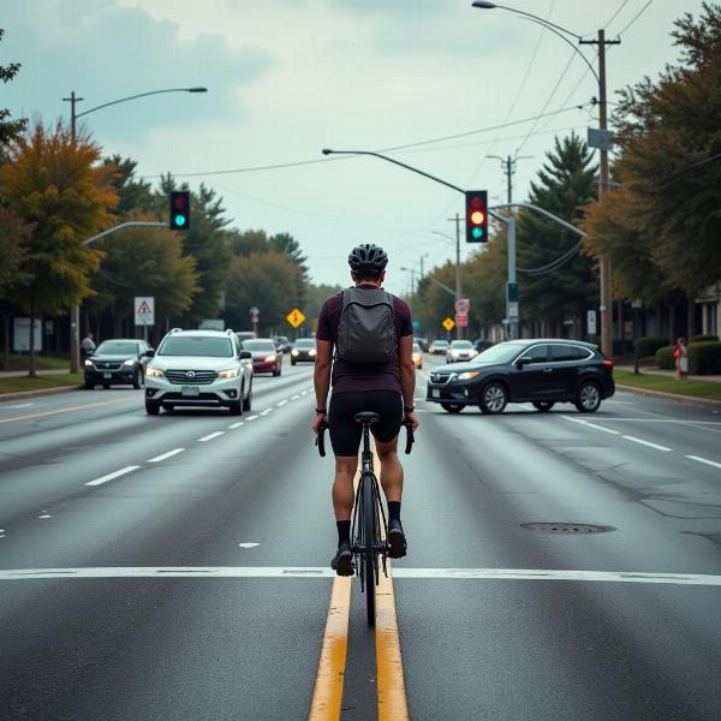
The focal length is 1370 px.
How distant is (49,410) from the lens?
30219 millimetres

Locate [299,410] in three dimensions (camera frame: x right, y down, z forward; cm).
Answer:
(-133, 109, 2995)

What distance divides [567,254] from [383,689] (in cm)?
7467

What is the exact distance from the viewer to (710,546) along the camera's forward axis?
9.92 meters

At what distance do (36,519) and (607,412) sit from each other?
20.0 meters

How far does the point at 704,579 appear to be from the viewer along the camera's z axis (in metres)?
8.47

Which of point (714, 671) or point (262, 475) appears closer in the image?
point (714, 671)

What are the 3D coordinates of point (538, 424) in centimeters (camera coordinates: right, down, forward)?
(330, 119, 2531)

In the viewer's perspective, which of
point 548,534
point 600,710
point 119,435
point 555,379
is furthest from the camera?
point 555,379

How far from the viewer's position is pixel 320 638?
6.76 metres

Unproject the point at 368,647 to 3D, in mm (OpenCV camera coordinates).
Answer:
(38, 1386, 6613)

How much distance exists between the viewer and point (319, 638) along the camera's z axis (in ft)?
22.2

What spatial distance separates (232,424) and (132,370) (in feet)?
63.1

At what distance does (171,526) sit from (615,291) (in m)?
44.0

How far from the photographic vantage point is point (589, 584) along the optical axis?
8.32 meters

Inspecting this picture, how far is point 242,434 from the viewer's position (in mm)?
22078

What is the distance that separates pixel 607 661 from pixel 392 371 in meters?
1.96

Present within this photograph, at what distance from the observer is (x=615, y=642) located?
6711mm

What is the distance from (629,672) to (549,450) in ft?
43.2

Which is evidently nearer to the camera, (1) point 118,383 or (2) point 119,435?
(2) point 119,435

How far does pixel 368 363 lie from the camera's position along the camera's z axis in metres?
7.36

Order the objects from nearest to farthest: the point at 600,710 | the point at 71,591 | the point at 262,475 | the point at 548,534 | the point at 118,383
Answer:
the point at 600,710
the point at 71,591
the point at 548,534
the point at 262,475
the point at 118,383

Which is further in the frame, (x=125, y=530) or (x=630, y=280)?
(x=630, y=280)
